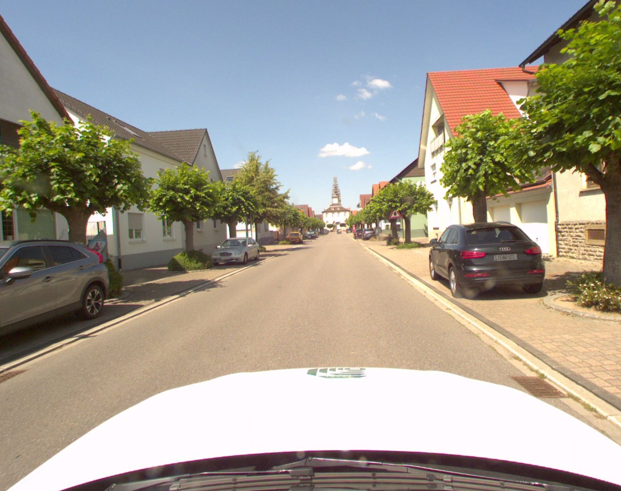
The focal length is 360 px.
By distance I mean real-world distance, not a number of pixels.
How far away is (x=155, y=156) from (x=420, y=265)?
621 inches

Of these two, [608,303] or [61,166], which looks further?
[61,166]

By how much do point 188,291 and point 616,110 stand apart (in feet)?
34.0

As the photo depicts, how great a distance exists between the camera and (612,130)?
14.8 ft

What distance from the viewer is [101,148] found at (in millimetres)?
9037

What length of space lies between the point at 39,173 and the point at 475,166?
1101 centimetres

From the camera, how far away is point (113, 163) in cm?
947

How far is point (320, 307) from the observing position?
7.29 meters

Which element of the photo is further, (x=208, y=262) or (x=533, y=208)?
(x=208, y=262)

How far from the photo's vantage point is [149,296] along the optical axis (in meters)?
10.2

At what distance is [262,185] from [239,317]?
2232 cm

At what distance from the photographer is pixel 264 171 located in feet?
99.8

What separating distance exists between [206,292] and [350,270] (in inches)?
213

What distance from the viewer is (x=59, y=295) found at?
21.9 ft

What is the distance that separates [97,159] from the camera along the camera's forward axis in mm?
9408

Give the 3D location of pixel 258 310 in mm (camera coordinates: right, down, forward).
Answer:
(-1007, 1275, 7309)

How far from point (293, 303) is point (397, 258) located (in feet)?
34.7

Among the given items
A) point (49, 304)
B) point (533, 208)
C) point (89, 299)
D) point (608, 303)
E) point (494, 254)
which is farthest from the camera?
point (533, 208)

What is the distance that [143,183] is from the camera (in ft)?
33.0

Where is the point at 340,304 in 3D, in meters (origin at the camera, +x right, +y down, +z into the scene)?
(0.64, 1.20, 7.43)

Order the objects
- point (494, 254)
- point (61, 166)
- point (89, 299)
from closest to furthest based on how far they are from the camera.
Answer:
point (494, 254) < point (89, 299) < point (61, 166)

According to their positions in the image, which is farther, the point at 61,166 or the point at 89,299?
the point at 61,166

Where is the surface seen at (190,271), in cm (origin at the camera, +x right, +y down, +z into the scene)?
(-524, 110, 1629)
